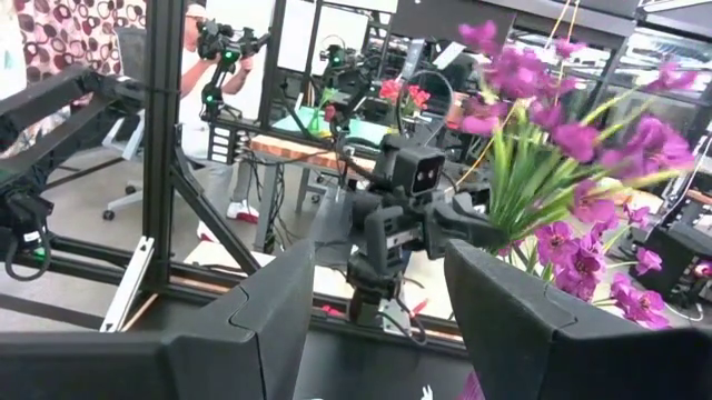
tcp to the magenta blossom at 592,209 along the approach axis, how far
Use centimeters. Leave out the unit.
15.8
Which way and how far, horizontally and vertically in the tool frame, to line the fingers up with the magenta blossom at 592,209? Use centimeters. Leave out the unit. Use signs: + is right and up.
(17.2, -5.0)
